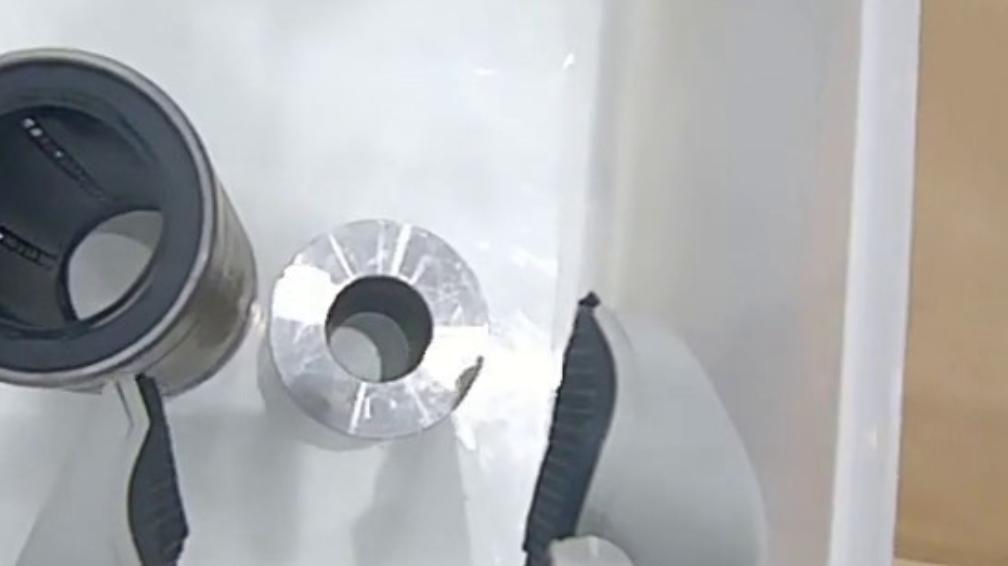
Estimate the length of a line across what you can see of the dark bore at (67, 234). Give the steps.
Physical size ≈ 5.2 cm
Edges: (61, 389), (75, 52)
Size in the image = √((75 − 61)² + (389 − 52)²) = 337 px
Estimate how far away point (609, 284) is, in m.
0.21
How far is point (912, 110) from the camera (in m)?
0.11
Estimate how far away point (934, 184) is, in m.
0.21
